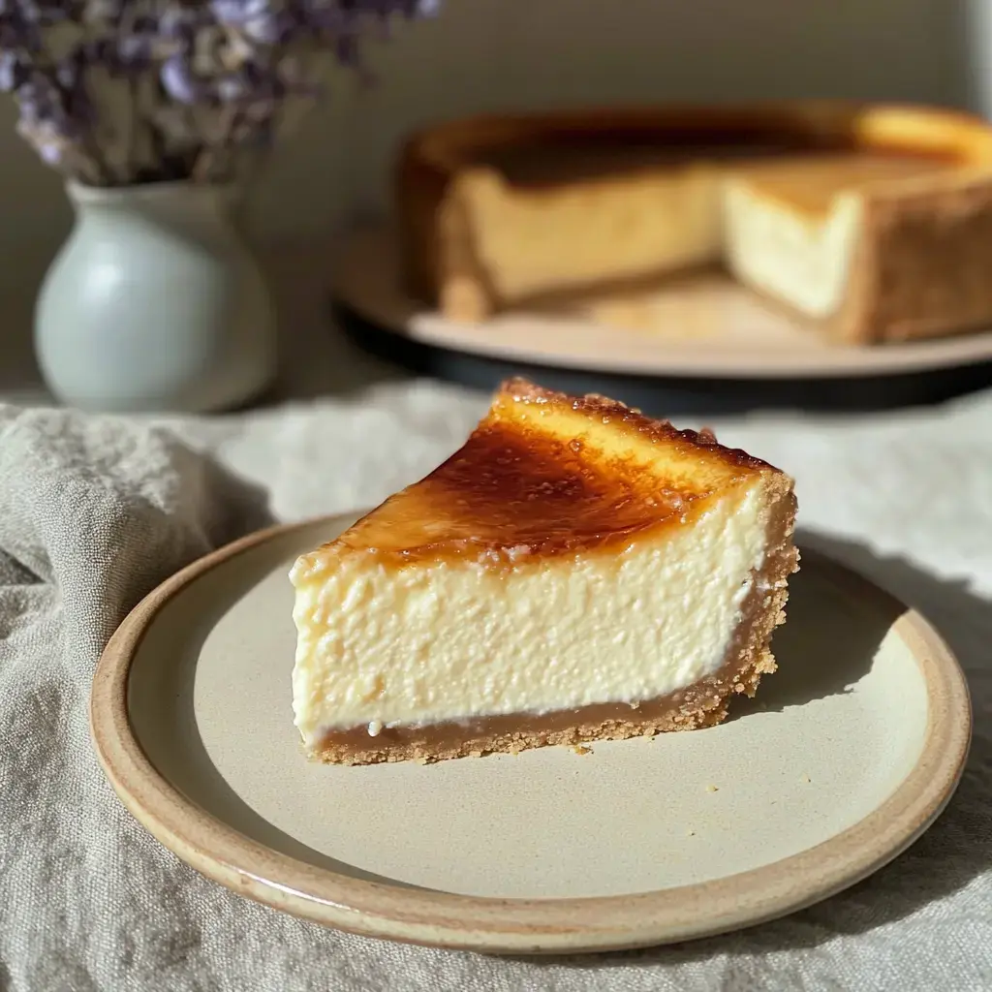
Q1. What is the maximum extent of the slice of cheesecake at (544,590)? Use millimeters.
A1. 128

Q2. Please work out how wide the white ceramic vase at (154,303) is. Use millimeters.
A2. 97

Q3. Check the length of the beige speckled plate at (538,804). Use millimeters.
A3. 192

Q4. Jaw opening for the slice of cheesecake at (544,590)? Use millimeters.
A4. 88

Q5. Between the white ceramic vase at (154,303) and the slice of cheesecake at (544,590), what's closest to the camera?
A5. slice of cheesecake

